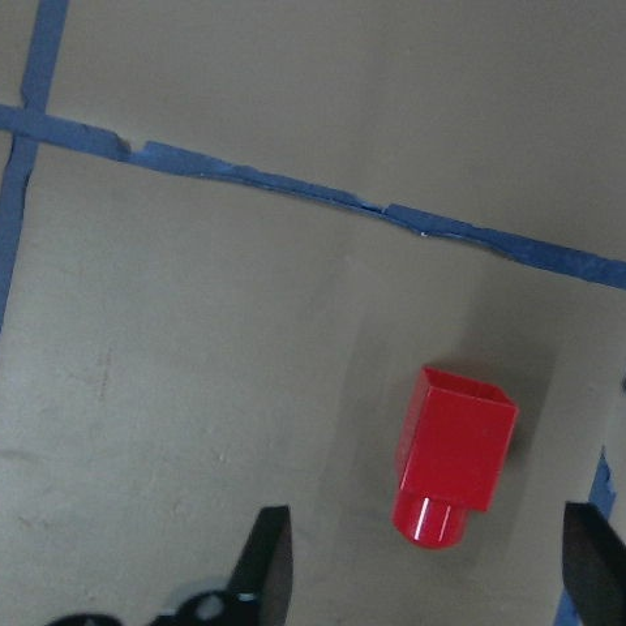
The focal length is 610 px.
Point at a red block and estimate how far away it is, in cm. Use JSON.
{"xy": [461, 420], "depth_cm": 19.7}
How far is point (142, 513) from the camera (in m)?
0.230
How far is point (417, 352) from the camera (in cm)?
22.7
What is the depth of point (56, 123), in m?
0.213
